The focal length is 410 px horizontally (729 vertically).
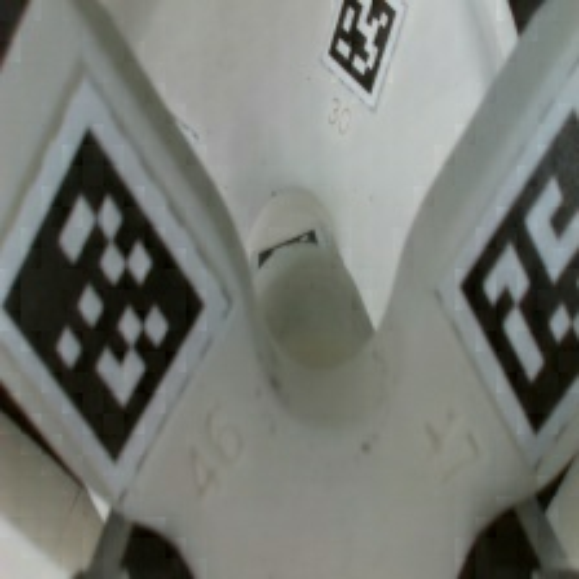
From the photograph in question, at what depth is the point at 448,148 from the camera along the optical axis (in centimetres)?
17.4

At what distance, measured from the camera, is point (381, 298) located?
7.26 inches

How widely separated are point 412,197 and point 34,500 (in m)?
0.179

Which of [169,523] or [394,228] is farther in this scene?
[394,228]

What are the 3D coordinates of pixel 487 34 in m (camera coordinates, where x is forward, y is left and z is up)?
(0.160, -0.076, 0.055)

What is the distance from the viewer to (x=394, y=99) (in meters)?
0.169

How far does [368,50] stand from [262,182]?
0.053 meters

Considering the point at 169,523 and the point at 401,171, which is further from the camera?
the point at 401,171

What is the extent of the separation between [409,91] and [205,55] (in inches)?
3.28

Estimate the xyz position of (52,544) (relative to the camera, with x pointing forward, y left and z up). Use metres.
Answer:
(0.173, 0.102, -0.062)

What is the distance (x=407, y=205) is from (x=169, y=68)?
0.104m

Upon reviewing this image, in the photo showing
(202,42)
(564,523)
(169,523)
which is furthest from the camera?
(564,523)

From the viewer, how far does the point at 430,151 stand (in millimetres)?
174

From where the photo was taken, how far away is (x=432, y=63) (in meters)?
0.167

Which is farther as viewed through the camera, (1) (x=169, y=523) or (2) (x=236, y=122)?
(2) (x=236, y=122)

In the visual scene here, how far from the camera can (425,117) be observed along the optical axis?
0.171 meters

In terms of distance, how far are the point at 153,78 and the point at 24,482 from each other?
0.374 feet

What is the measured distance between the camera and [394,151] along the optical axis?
0.173m

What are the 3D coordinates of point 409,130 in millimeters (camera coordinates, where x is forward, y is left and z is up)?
(172, -49, 36)

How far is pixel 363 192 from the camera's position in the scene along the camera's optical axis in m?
0.176

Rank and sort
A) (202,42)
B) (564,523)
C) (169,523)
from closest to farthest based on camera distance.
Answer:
(169,523)
(202,42)
(564,523)

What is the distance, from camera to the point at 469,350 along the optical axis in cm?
6.0

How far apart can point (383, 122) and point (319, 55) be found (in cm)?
3.1
